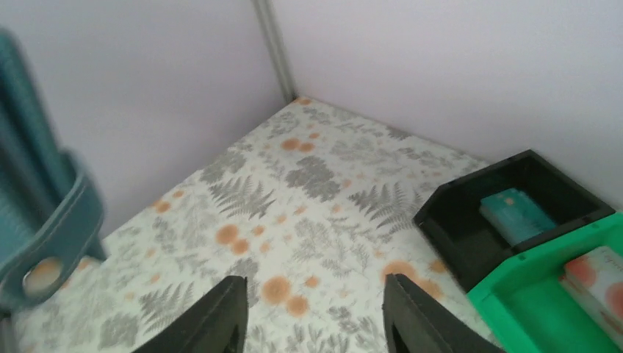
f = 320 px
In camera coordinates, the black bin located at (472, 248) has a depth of 16.9 in.
